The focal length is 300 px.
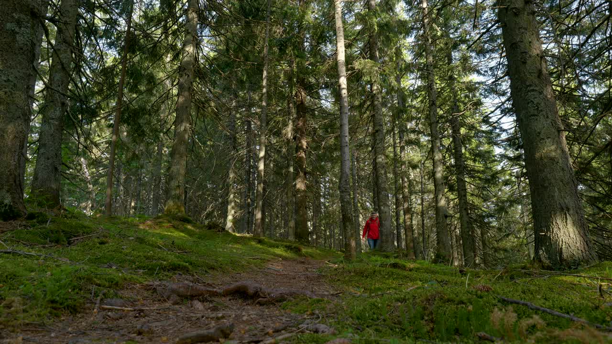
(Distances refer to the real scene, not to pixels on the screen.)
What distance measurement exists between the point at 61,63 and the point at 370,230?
1222 cm

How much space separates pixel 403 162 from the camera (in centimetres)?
1720

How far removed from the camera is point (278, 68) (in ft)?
46.6

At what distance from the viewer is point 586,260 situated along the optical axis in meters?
4.40

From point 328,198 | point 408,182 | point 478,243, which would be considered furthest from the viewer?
point 328,198

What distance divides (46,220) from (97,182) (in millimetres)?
31709

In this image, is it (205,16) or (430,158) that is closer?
(205,16)

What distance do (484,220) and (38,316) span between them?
18.3m

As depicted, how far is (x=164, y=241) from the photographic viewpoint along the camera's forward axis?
648 cm

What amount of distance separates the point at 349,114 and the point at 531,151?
41.3ft

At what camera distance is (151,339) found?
7.58 feet

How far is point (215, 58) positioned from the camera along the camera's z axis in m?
12.1

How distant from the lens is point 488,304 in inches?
93.7

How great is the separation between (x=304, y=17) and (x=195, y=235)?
9.57 m

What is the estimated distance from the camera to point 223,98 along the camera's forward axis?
18500 millimetres

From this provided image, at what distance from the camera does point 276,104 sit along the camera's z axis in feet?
50.1

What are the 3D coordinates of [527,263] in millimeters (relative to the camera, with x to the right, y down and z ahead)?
(3935, 1629, 5273)

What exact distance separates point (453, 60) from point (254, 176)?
15710mm

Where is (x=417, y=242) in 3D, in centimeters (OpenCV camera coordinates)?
(1134, 719, 3022)

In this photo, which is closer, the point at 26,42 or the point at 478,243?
the point at 26,42

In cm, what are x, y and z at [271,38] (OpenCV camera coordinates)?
(-156, -601, 1333)

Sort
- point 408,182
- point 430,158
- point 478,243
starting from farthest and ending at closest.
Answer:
point 408,182
point 478,243
point 430,158

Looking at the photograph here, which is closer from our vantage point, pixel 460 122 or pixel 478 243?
pixel 460 122
